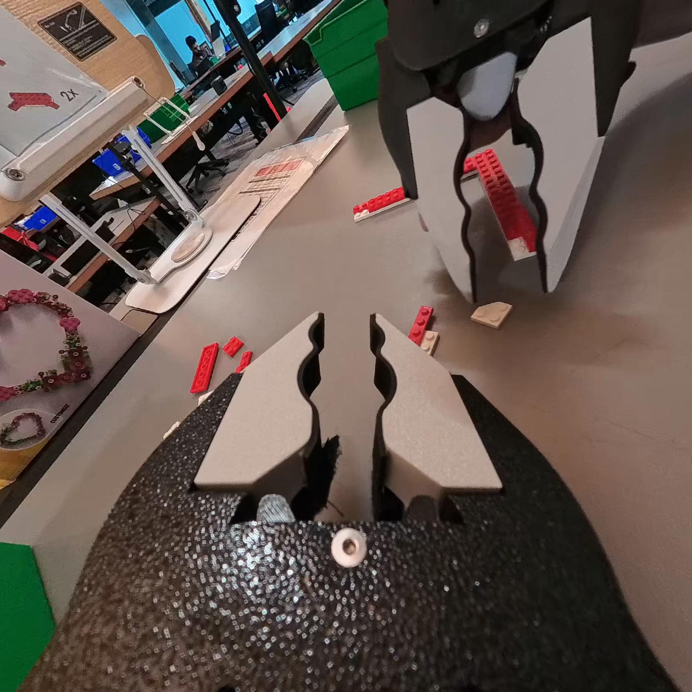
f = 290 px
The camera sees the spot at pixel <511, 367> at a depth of 14.9 centimetres.
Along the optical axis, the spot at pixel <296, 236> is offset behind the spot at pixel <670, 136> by 14.4 centimetres.
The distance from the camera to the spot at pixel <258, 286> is 30.5 centimetres.
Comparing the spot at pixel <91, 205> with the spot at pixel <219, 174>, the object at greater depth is the spot at pixel <219, 174>.
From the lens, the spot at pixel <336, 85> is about 45.5 centimetres away.
